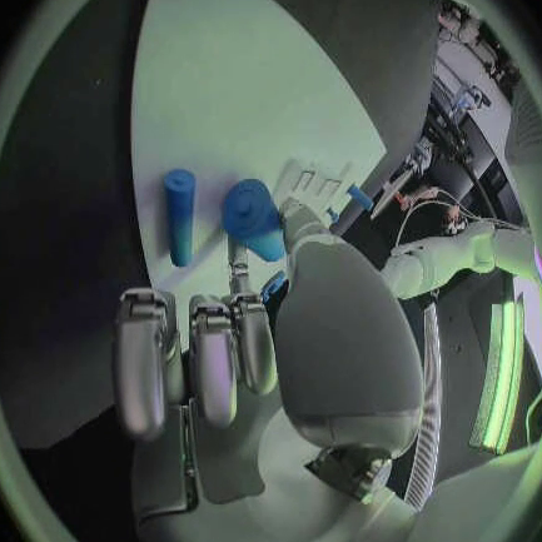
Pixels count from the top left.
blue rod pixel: column 179, row 215
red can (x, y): No red can in view
